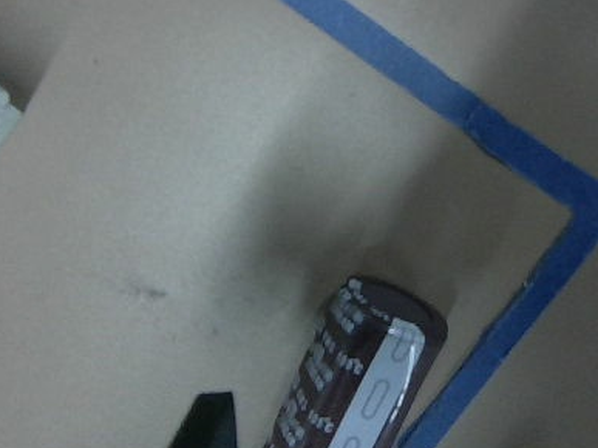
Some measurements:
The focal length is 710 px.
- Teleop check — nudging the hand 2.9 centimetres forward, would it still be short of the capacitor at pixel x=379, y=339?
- no
